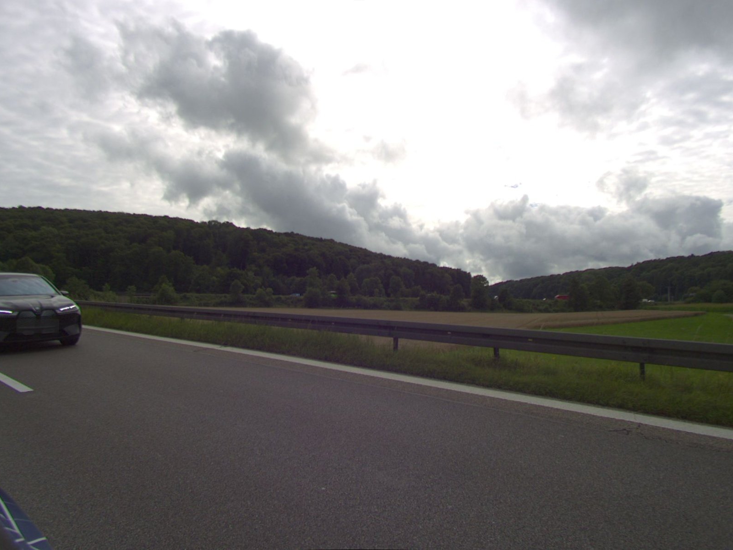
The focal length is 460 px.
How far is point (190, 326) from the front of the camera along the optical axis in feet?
39.2

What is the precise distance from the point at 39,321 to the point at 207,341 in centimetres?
484

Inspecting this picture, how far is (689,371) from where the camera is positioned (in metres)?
5.72

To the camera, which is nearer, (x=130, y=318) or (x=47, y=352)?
(x=47, y=352)

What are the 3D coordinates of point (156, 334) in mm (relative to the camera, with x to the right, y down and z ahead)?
(-5869, 1624, 12687)

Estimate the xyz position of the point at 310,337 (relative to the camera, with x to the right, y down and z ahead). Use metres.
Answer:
(-1.12, 1.22, 9.19)

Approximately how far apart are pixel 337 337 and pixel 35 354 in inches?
250

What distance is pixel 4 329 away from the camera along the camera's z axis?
11.3 meters

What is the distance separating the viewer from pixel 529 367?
36.3 m

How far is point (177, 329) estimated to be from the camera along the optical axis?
12188mm

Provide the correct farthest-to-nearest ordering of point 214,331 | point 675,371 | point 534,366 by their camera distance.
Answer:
point 534,366
point 214,331
point 675,371

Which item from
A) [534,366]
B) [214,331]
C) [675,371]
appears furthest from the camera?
[534,366]

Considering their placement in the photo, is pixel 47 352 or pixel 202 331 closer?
pixel 47 352

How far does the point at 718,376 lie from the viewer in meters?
5.50

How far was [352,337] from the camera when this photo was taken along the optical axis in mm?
8934

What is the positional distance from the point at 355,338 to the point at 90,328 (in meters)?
10.9

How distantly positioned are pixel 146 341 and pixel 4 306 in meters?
3.58

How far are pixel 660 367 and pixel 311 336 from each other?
5904mm

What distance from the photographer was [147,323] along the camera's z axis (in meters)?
13.5

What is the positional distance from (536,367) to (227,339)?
31.4 m

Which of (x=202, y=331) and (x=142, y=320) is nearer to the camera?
(x=202, y=331)

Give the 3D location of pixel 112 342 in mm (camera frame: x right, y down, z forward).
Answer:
(-6438, 1651, 11480)

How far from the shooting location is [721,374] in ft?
17.8
